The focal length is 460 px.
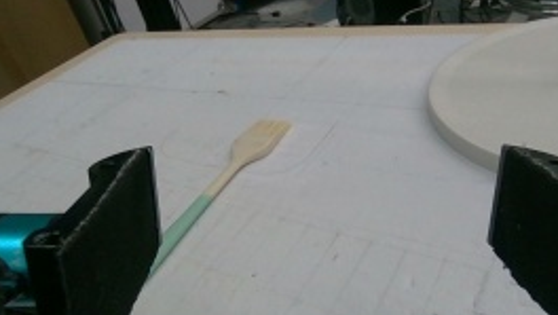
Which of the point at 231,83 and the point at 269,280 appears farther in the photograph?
the point at 231,83

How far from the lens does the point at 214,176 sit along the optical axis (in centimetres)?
33.4

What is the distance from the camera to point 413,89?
1.186 ft

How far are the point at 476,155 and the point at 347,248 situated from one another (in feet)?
0.321

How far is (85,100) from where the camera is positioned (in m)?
0.533

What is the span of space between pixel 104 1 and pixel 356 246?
1.432 metres

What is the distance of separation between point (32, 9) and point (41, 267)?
2.166 metres

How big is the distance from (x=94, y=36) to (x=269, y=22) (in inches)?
37.02

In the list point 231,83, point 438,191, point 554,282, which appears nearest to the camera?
point 554,282

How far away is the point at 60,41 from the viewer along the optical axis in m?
2.001

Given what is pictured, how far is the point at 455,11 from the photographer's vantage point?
1.679 meters

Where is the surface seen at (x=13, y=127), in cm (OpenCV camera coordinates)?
(-30.3, -3.4, 52.1)

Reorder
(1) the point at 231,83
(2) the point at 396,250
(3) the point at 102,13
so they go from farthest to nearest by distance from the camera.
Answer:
(3) the point at 102,13
(1) the point at 231,83
(2) the point at 396,250

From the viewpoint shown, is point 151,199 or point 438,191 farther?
point 438,191

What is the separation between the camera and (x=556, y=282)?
8.3 cm

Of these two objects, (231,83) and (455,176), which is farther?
(231,83)

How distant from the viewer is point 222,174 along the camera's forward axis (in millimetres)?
332

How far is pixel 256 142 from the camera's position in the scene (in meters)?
0.352

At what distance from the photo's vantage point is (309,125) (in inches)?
14.12

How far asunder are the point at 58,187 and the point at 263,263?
0.723ft

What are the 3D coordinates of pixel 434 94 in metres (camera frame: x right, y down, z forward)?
(0.111, -0.045, 0.328)

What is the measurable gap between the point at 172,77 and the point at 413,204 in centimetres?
34.7

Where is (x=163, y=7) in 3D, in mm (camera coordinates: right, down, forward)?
(-382, -497, 1515)
